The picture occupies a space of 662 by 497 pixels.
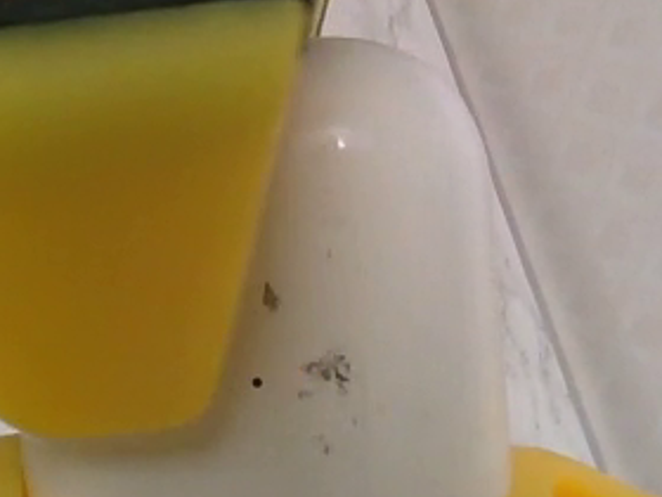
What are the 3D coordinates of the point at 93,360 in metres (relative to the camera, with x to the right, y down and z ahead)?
(-0.016, 0.008, 0.064)

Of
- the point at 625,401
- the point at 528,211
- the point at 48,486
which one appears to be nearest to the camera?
the point at 48,486

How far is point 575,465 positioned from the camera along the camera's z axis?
0.089m

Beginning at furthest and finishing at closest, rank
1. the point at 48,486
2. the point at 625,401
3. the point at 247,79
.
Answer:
the point at 625,401
the point at 48,486
the point at 247,79

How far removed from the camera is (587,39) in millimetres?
675

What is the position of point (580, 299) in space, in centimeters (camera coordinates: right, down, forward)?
(17.7, 3.4, 68.4)

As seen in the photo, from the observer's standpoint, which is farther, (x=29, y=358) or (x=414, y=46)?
(x=414, y=46)

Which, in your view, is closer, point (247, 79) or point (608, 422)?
point (247, 79)

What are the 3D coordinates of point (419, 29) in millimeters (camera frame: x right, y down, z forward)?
(68, -170, 708)

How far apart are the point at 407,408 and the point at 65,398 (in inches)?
1.13

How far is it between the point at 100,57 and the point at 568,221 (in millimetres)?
670

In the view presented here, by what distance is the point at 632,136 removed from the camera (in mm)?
651

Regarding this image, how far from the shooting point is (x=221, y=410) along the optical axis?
79 mm

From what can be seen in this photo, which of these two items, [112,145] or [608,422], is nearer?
[112,145]

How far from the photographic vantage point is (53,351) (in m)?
0.062

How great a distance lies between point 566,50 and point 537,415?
265mm

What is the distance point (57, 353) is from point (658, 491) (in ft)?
2.120

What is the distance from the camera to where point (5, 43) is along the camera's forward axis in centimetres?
4.5

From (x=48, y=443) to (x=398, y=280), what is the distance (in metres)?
0.032

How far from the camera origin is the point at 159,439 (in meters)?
0.078

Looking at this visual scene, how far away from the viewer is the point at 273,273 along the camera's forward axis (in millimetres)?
79

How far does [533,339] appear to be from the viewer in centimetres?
64.5
